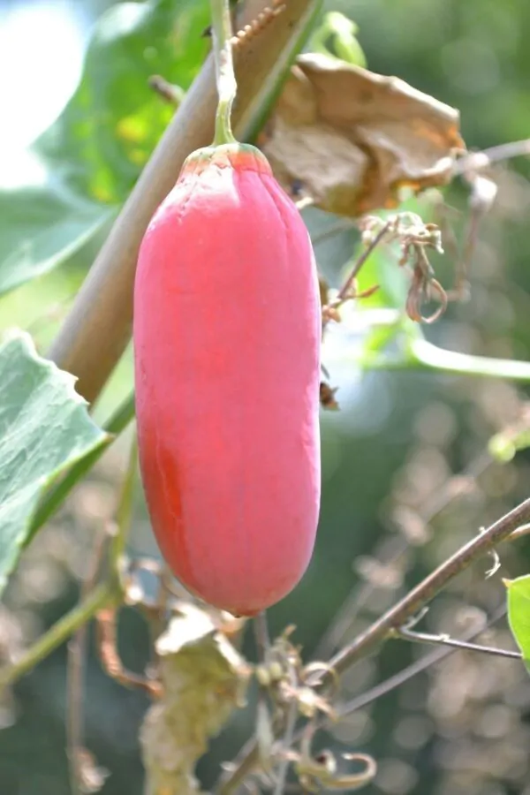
Q1. Find the depth of the curled tendril near (x=328, y=768).
A1. 23cm

Q2. Estimate depth: the withered leaf near (x=358, y=136).
A2. 25cm

Q3. From where this photo was taken, how far away is the pink ivy gourd fruit?
A3. 19cm

Q4. What is the distance between the camera and the spot at pixel (x=122, y=67)?
A4. 29cm

Q5. What's the as-the-crow-flies distance from the withered leaf near (x=358, y=136) to the pink ivy gourd fruit near (x=229, y=381)?
A5. 7cm

Q6. what depth is the spot at pixel (x=35, y=245) at
A6. 29cm

Q7. What's the distance from my viewpoint to the spot at pixel (x=182, y=352)?
A7. 19cm

Q8. Length of the straight line joining the spot at pixel (x=78, y=175) and the curled tendril near (x=328, y=768)?
A8. 11cm

